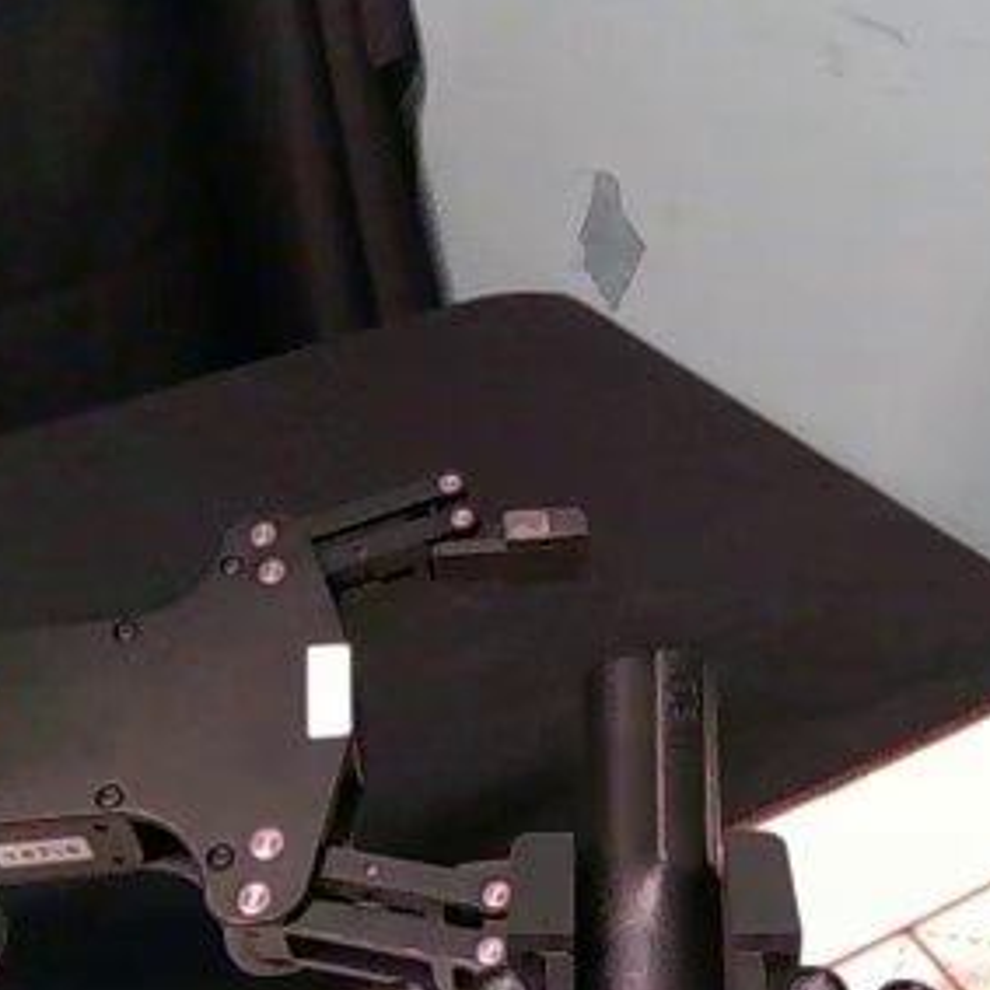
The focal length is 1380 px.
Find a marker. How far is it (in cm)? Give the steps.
Pixel: (659, 907)
Opposite edges: (582, 902), (722, 902)
Size in the image = 722 − 582 = 140 px
Real size ≈ 1.6 cm
Depth = focal length × real size ÷ size in the image = 1380 × 1.6 ÷ 140 = 15.8 cm
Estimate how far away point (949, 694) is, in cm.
43.6
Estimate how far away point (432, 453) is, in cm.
61.9
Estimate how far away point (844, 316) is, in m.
0.55
